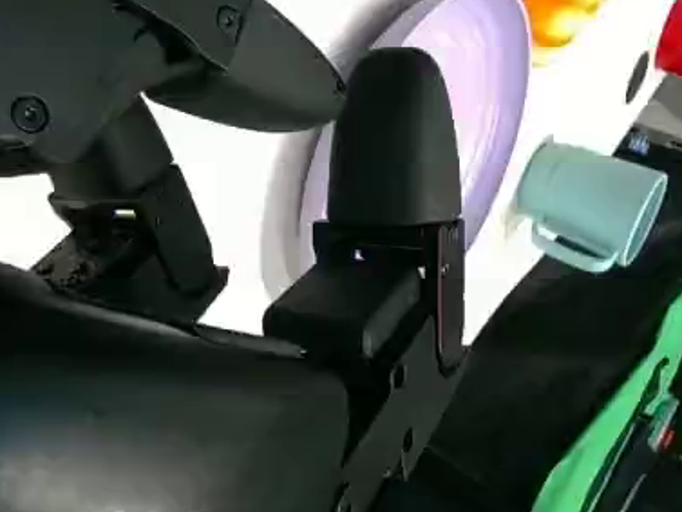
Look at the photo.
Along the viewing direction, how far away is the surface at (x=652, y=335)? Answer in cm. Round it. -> 101
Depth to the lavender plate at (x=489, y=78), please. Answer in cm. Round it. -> 40
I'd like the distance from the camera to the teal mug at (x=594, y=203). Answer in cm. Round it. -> 53
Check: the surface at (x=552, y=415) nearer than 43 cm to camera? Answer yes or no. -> no
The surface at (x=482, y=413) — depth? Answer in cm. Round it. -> 96
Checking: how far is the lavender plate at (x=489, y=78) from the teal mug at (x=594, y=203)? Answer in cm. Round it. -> 18
